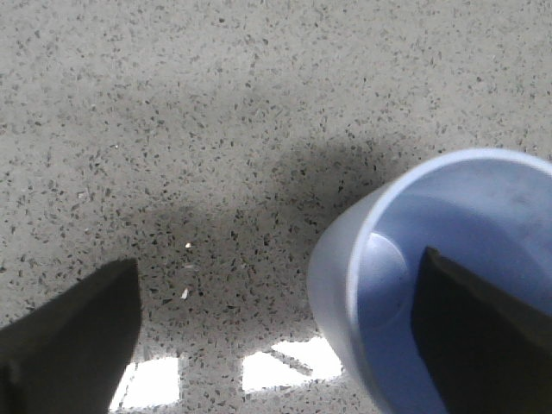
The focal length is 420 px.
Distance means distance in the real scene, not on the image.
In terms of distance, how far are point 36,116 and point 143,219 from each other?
0.069 metres

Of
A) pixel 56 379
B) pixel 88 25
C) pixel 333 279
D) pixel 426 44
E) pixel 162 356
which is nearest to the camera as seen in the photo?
pixel 56 379

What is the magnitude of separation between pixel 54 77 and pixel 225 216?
0.342 feet

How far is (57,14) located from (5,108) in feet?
0.171

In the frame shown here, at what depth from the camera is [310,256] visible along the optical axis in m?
0.203

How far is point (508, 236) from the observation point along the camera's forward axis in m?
0.143

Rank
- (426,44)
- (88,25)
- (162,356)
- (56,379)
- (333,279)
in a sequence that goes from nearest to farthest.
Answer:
(56,379)
(333,279)
(162,356)
(88,25)
(426,44)

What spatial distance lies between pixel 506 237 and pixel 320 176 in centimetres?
9.0

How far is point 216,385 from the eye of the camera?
189mm

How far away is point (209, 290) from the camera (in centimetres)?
19.5

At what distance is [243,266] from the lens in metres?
0.199

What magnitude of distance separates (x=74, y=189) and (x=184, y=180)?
49 mm

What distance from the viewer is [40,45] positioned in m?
0.203

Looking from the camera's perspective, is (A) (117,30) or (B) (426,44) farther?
(B) (426,44)

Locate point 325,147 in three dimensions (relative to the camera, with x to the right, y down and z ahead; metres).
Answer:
(0.025, -0.020, 0.214)

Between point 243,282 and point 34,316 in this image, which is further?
point 243,282

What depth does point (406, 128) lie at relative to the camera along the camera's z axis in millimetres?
222

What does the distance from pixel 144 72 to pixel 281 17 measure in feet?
0.250

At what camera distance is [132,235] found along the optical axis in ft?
0.639

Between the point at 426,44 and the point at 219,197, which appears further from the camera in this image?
the point at 426,44

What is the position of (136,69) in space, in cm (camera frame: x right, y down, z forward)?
(-6.8, -5.8, 20.8)

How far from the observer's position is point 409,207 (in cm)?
17.4

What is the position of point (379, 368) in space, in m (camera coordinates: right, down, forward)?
(0.037, 0.065, 0.154)
